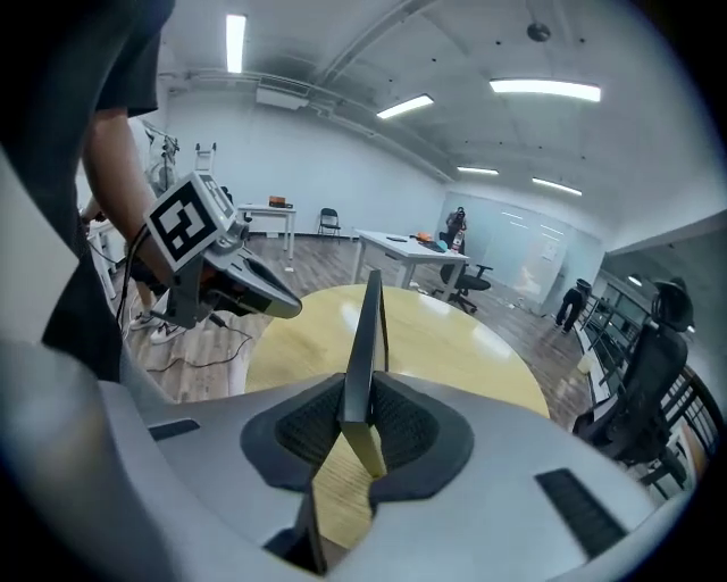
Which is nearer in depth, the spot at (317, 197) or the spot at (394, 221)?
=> The spot at (317, 197)
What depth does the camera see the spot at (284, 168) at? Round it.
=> Around 3.3 metres
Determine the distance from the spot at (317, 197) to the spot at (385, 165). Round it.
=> Around 2.2 metres
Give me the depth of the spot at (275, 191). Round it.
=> Around 3.5 metres
